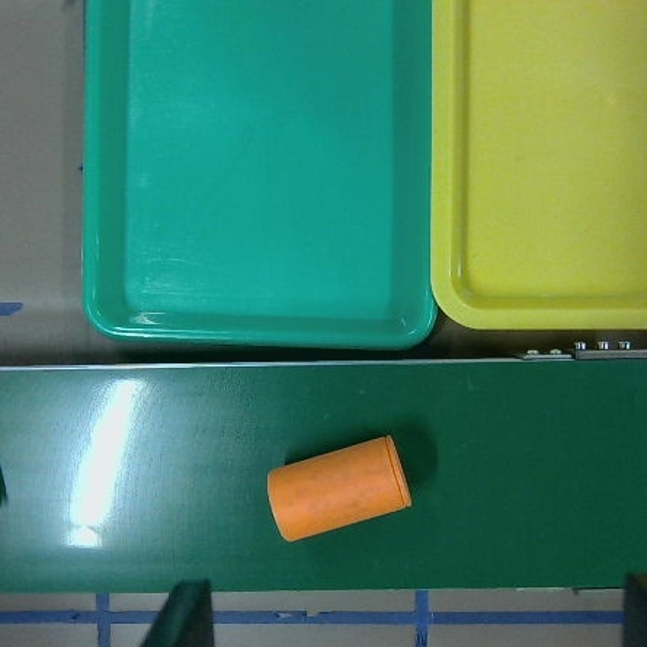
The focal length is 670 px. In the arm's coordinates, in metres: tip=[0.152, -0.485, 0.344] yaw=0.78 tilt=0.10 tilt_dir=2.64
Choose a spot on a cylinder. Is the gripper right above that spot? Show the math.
Cylinder: at (349, 486)
Spot straight below the gripper: (396, 441)
Error right in the picture: about -0.031 m
Error up in the picture: about -0.026 m
Picture right, in the arm's axes = (cos(yaw), sin(yaw)) = (cos(0.78), sin(0.78)) = (0.711, 0.703)
Picture up, in the arm's axes = (-sin(yaw), cos(yaw)) = (-0.703, 0.711)
Move = error right * picture right + error up * picture up = -0.031 * (0.711, 0.703) + (-0.026) * (-0.703, 0.711) = (-0.004, -0.040) m
New position = tip + move = (0.152, -0.485) + (-0.004, -0.040) = (0.148, -0.525) m
Distance to move = sqrt((-0.004)^2 + (-0.040)^2) = 0.040 m
Lined up (within 0.02 m)? 0.040 >= 0.02, so no
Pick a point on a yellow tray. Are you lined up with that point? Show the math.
Yellow tray: at (624, 167)
Spot straight below the gripper: (396, 441)
Error right in the picture: about 0.172 m
Error up in the picture: about 0.190 m
Picture right, in the arm's axes = (cos(yaw), sin(yaw)) = (cos(0.78), sin(0.78)) = (0.711, 0.703)
Picture up, in the arm's axes = (-sin(yaw), cos(yaw)) = (-0.703, 0.711)
Move = error right * picture right + error up * picture up = 0.172 * (0.711, 0.703) + 0.190 * (-0.703, 0.711) = (-0.011, 0.256) m
New position = tip + move = (0.152, -0.485) + (-0.011, 0.256) = (0.141, -0.229) m
Distance to move = sqrt((-0.011)^2 + 0.256^2) = 0.256 m
Lined up (within 0.02 m)? 0.256 >= 0.02, so no
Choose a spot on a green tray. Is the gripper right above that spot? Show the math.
Green tray: at (259, 131)
Spot straight below the gripper: (396, 441)
Error right in the picture: about -0.096 m
Error up in the picture: about 0.223 m
Picture right, in the arm's axes = (cos(yaw), sin(yaw)) = (cos(0.78), sin(0.78)) = (0.711, 0.703)
Picture up, in the arm's axes = (-sin(yaw), cos(yaw)) = (-0.703, 0.711)
Move = error right * picture right + error up * picture up = -0.096 * (0.711, 0.703) + 0.223 * (-0.703, 0.711) = (-0.225, 0.091) m
New position = tip + move = (0.152, -0.485) + (-0.225, 0.091) = (-0.073, -0.394) m
Distance to move = sqrt((-0.225)^2 + 0.091^2) = 0.243 m
Lined up (within 0.02 m)? 0.243 >= 0.02, so no
